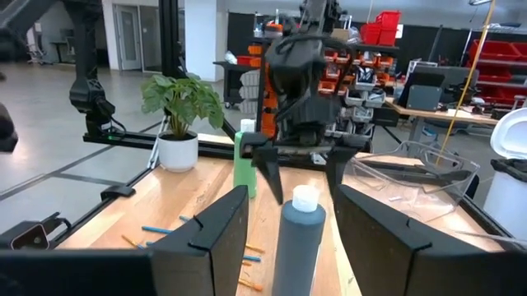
Question: A stop to keep the white cap seen at 248,123 from being dragged toward the gripper should go on which side of the white cap seen at 248,123, right or left, in the camera's view?
Answer: right

Question: If you read the image row by row starting at the bottom edge, which of the green bottle seen at 244,169 or the white cap seen at 248,123 comes up first?
Answer: the green bottle

